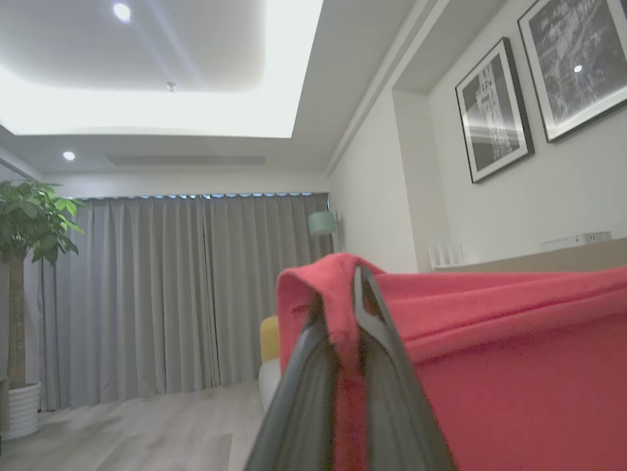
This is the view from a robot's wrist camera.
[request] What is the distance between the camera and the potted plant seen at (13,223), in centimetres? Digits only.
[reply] 249.5
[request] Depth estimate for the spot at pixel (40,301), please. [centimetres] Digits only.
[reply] 320.9
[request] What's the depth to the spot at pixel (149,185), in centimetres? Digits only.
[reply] 359.7
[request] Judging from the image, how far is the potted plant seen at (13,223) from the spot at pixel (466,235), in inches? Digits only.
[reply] 125.8
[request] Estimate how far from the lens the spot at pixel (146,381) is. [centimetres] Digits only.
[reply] 320.7
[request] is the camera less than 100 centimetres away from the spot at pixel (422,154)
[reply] no
